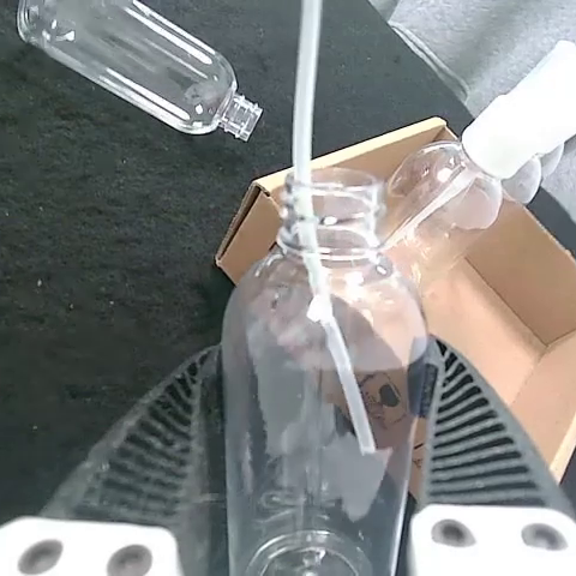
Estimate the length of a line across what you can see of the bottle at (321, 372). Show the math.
Physical span ≈ 4.5 cm
Opposite edges: (222, 372), (424, 372)
Span in pixels = 424 − 222 = 202 px
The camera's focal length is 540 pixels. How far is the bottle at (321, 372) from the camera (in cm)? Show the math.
Distance = focal length × physical span ÷ span in pixels = 540 × 4.5 ÷ 202 = 12.0 cm
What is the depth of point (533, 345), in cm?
31.2
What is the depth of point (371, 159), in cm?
26.0
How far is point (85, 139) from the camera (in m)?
0.235
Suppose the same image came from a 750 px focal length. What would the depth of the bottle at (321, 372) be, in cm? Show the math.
Distance = focal length × physical span ÷ span in pixels = 750 × 4.5 ÷ 202 = 16.7 cm
